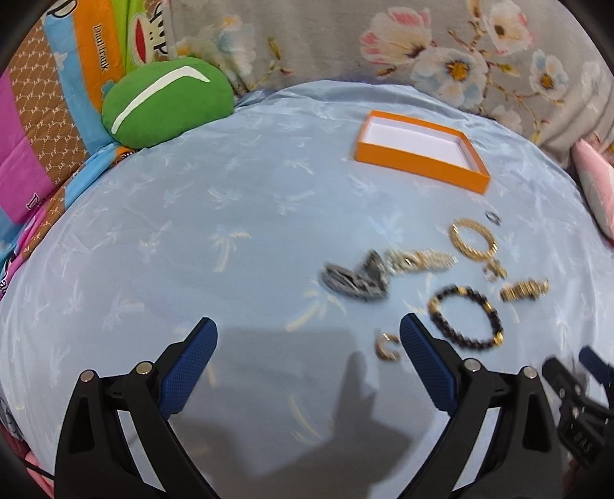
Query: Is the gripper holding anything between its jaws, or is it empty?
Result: Empty
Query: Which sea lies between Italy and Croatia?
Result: The Adriatic Sea lies between Italy and Croatia.
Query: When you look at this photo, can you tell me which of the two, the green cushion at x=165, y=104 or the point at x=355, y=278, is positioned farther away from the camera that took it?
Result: the green cushion
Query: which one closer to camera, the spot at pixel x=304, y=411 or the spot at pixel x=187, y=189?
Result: the spot at pixel x=304, y=411
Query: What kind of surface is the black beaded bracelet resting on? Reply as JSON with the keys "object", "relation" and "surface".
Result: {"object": "black beaded bracelet", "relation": "on", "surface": "pale blue patterned cloth"}
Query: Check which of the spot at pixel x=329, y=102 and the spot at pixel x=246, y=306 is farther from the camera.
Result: the spot at pixel x=329, y=102
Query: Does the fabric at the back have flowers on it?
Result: Yes, it does
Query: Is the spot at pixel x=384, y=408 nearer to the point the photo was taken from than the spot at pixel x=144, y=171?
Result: yes
